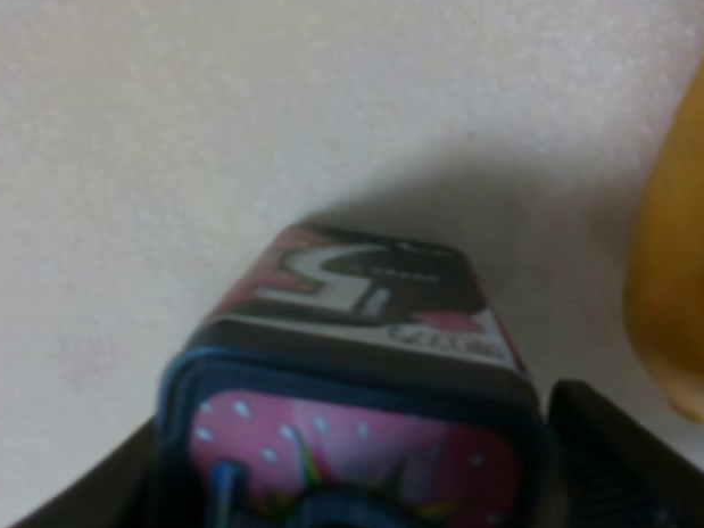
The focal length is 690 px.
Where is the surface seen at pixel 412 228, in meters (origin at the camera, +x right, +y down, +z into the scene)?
(0.013, -0.008, 0.149)

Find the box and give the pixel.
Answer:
(361, 364)

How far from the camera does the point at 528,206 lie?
0.148 meters

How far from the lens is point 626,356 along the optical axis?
0.155 metres

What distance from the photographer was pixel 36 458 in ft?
0.531

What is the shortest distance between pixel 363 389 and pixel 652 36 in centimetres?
10.6

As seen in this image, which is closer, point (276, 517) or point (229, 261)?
point (276, 517)

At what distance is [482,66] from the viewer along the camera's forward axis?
0.464 ft

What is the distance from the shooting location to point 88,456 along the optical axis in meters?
0.162

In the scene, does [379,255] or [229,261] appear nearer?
[379,255]

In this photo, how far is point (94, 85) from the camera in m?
0.143

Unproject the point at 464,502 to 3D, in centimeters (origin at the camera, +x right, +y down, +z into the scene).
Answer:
(1.2, 2.6, 7.7)

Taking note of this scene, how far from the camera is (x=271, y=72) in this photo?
0.142 meters

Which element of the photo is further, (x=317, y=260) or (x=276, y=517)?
(x=317, y=260)

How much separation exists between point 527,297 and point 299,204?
0.176ft

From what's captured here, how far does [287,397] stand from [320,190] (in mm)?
77

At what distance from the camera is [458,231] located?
0.149 meters
